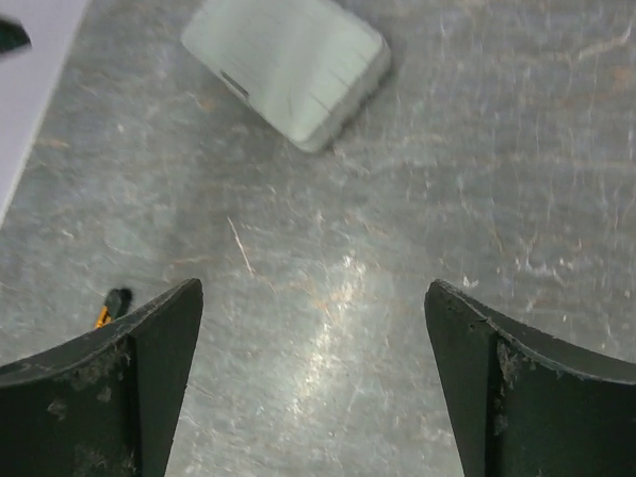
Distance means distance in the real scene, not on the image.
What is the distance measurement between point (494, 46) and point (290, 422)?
0.381 metres

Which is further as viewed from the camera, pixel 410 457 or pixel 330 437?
pixel 330 437

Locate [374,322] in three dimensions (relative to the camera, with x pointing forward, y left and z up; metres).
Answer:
(0.367, -0.050, -0.074)

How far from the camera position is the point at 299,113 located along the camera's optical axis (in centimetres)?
36.5

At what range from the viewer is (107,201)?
0.503 meters

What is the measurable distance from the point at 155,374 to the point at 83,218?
1.583 ft

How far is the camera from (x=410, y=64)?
1.257 ft

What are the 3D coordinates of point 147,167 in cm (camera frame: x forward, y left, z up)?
(48.6, 19.9, 8.3)

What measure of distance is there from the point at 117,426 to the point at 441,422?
0.309 metres

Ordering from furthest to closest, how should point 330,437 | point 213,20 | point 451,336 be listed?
1. point 213,20
2. point 330,437
3. point 451,336

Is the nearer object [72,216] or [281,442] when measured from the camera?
[281,442]

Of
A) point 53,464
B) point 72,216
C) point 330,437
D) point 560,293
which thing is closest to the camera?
point 53,464

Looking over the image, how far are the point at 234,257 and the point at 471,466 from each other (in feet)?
1.134

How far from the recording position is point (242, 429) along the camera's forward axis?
402 millimetres

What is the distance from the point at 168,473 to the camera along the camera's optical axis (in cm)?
42.6

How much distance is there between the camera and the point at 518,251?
1.089ft

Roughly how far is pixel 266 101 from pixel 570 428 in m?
0.360

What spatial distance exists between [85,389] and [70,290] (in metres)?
0.508

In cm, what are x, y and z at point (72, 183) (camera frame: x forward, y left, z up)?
(52.9, 31.3, 7.0)

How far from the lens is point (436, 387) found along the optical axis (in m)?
0.342

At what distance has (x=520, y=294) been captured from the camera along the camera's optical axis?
32.8 centimetres

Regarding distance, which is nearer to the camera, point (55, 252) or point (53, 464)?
point (53, 464)

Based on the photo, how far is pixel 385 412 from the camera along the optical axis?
355mm
